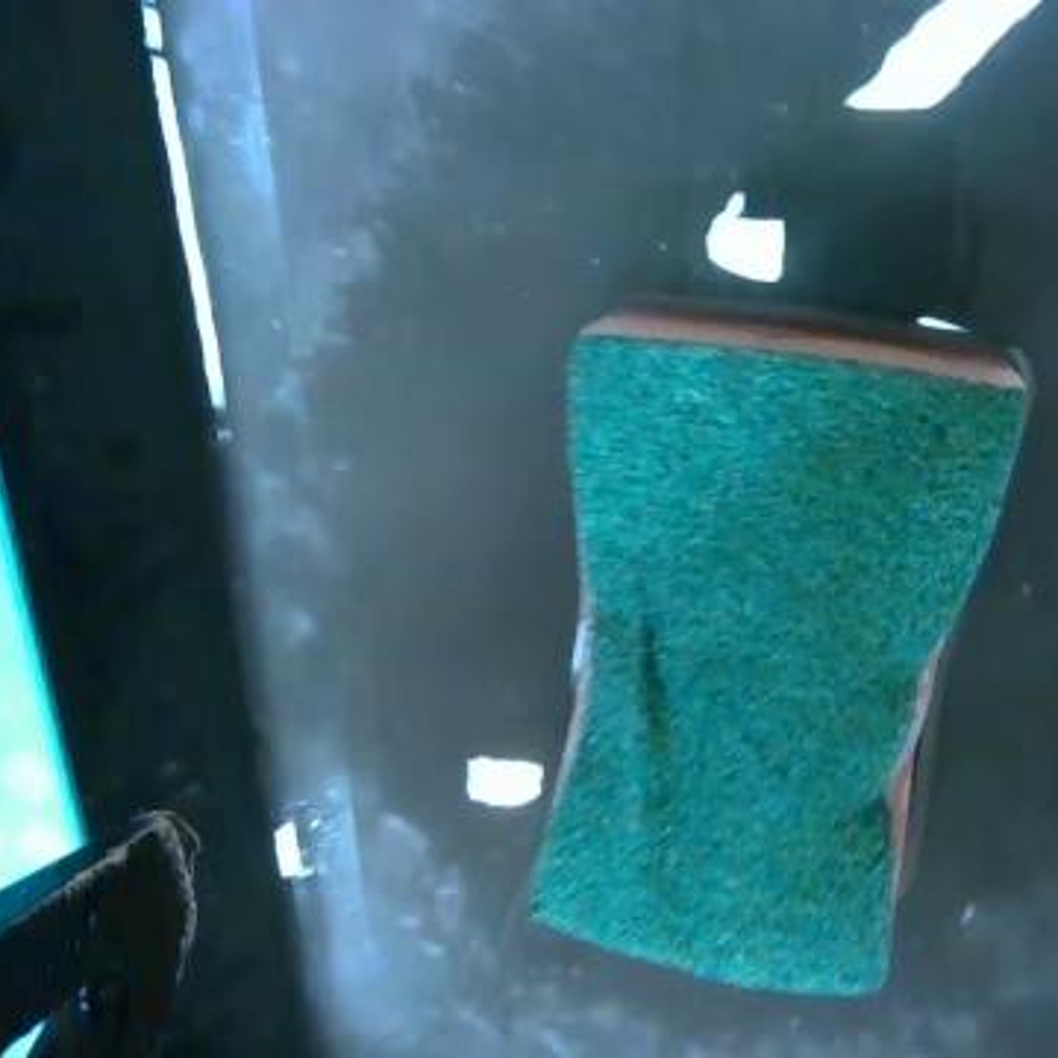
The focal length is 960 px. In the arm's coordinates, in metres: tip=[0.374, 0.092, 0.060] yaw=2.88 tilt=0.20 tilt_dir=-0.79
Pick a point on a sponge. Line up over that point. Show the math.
Sponge: pixel (780, 648)
Where the gripper would land: (686, 695)
Offset right in the image ≈ 0.012 m
Offset up in the image ≈ 0.009 m
Image right, in the arm's axes = (cos(yaw), sin(yaw)) = (cos(2.88), sin(2.88)) = (-0.966, 0.259)
Image up, in the arm's axes = (-sin(yaw), cos(yaw)) = (-0.259, -0.966)
Move = offset right * image right + offset up * image up = 0.012 * (-0.966, 0.259) + 0.009 * (-0.259, -0.966) = (-0.014, -0.006) m
Goal = tip + move = (0.374, 0.092) + (-0.014, -0.006) = (0.360, 0.086) m
Length of the move = sqrt((-0.014)^2 + (-0.006)^2) = 0.015 m
Lined up before moving (within 0.02 m)? 0.015 < 0.02, so yes
